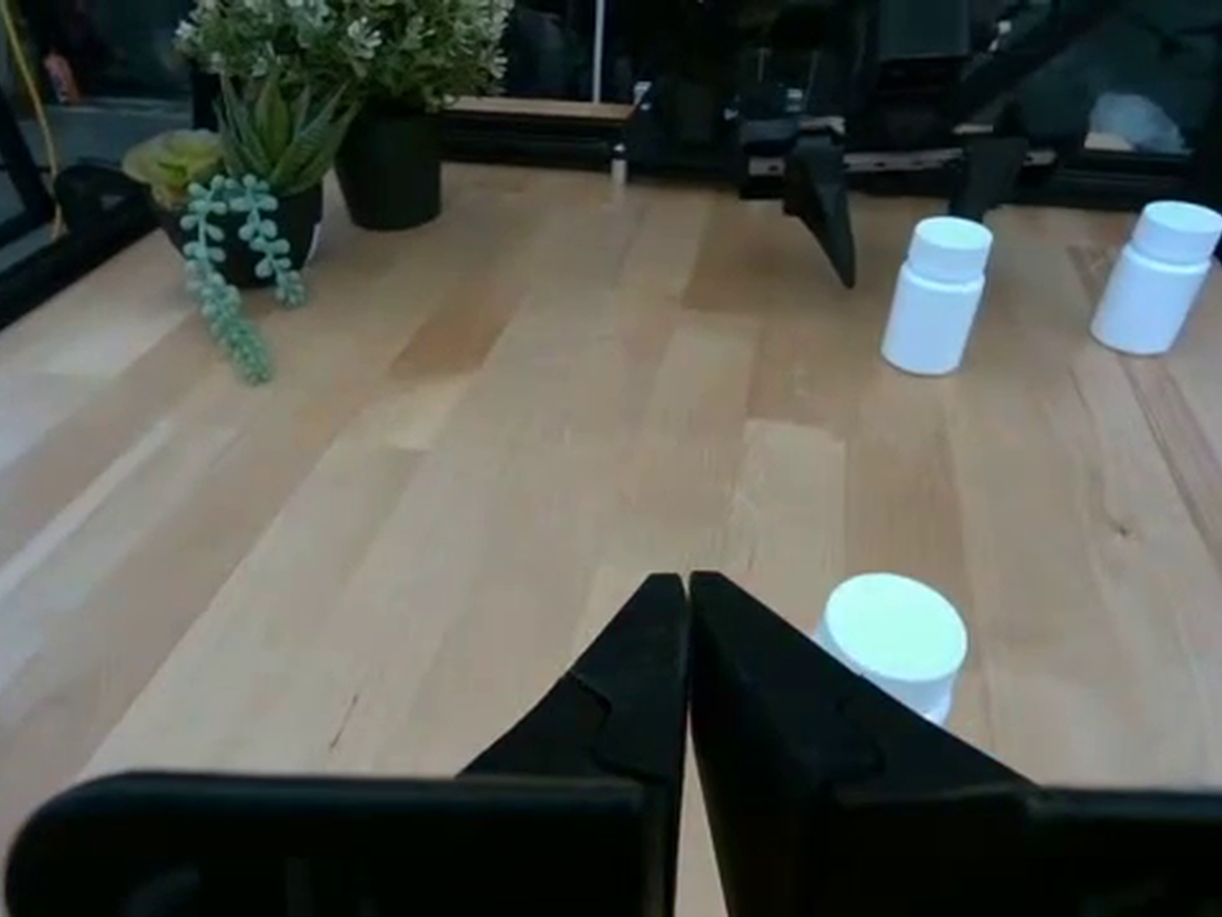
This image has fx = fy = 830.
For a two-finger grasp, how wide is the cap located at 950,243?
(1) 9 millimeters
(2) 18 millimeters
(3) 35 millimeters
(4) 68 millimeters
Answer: 3
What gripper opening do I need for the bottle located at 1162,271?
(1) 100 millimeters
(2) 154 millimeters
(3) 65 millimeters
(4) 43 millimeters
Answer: 4
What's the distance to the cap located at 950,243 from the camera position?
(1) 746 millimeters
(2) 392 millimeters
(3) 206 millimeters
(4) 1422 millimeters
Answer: 2
